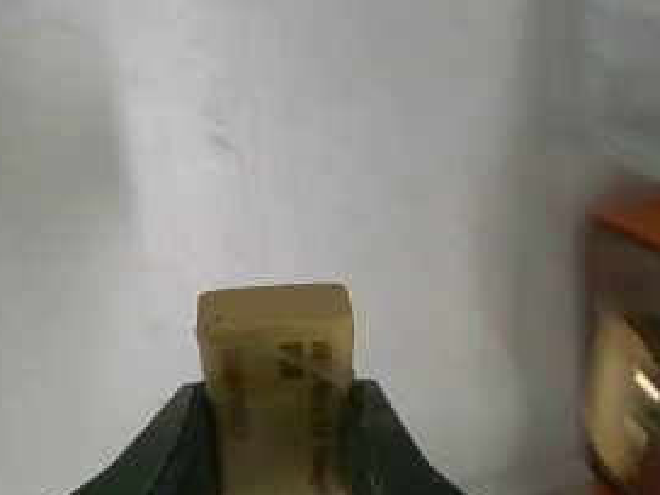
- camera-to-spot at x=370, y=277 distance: 24.6 centimetres.
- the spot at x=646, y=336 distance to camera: 25.6 centimetres.
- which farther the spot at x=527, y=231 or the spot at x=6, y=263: The spot at x=527, y=231.
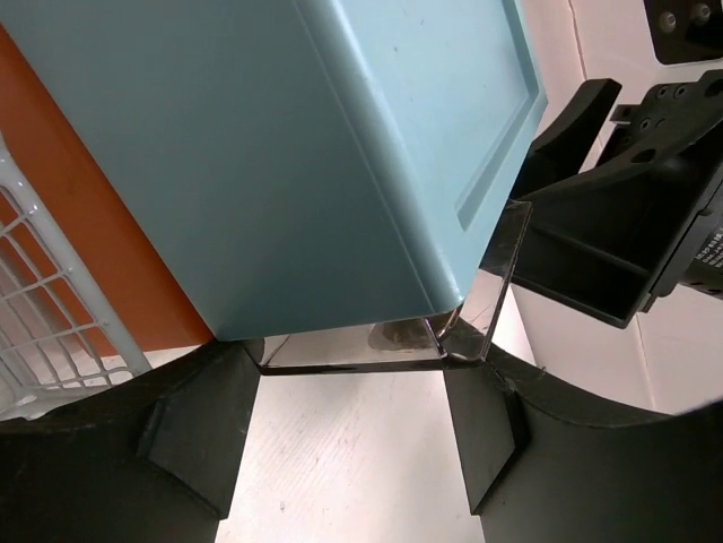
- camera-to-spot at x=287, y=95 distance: 6.7 centimetres.
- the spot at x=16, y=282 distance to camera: 11.8 centimetres.
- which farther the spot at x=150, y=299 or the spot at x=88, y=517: The spot at x=150, y=299.
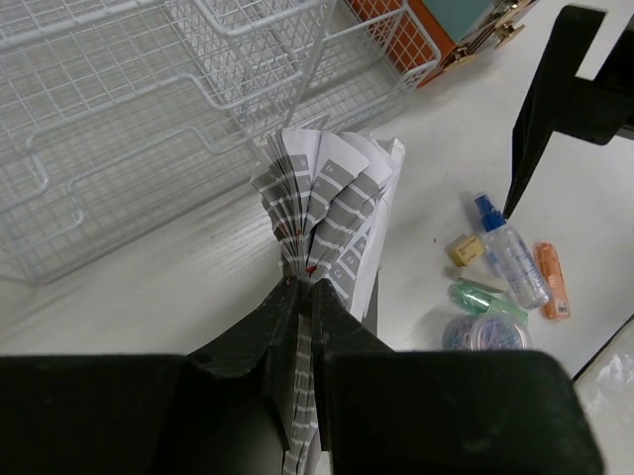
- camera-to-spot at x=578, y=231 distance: 46.2 centimetres.
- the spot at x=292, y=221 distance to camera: 14.2 centimetres.
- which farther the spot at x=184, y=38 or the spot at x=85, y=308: The spot at x=184, y=38.
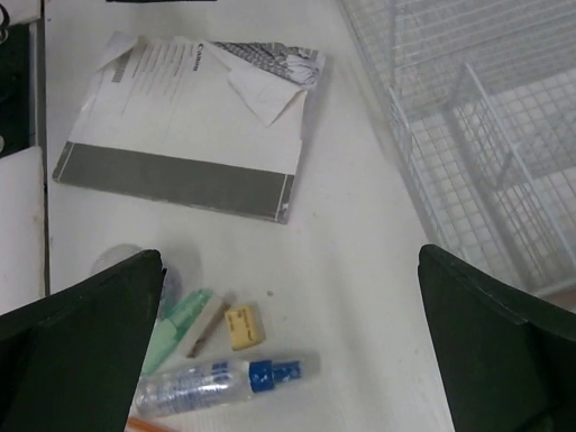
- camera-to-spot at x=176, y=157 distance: 44.9 centimetres.
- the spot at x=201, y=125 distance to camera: 45.1 centimetres.
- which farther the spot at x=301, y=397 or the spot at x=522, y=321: The spot at x=301, y=397.
